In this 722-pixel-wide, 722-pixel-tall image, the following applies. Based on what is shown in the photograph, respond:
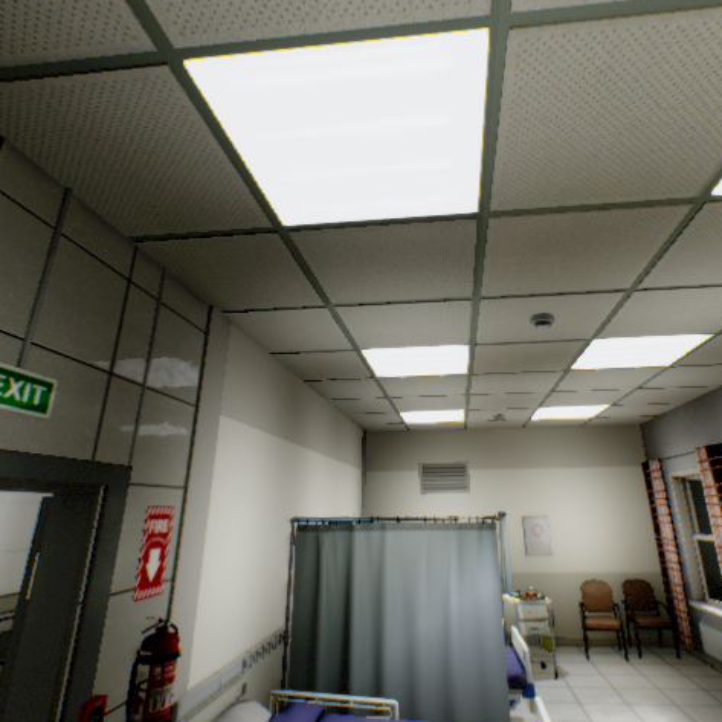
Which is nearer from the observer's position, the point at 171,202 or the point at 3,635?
the point at 171,202

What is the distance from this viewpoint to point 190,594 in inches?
122

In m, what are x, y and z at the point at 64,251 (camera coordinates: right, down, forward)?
(-1.25, -0.48, 2.17)

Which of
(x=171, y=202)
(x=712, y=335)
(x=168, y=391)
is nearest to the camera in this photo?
(x=171, y=202)

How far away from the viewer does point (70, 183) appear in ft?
7.04

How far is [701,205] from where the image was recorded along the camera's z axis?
2127 mm

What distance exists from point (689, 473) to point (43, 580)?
7215 mm

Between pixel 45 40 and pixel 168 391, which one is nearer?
pixel 45 40

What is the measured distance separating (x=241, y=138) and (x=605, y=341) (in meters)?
3.39

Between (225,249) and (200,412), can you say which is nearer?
(225,249)

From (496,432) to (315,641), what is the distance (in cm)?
526

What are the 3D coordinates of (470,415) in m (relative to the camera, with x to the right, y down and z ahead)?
(1.70, 0.81, 7.42)

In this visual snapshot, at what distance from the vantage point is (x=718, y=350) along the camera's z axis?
418 cm

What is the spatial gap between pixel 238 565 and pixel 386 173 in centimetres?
306

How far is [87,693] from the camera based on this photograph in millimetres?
2291

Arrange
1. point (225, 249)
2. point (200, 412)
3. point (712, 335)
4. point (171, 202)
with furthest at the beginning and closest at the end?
point (712, 335) > point (200, 412) > point (225, 249) > point (171, 202)

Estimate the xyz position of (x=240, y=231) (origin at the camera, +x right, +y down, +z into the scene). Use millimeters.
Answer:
(-603, -669, 2496)

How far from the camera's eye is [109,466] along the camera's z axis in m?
2.41

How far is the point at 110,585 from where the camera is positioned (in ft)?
7.95

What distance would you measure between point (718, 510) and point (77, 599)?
6.32m

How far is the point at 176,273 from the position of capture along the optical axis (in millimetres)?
2960

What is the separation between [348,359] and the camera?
181 inches

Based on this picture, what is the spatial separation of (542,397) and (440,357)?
2.33 metres
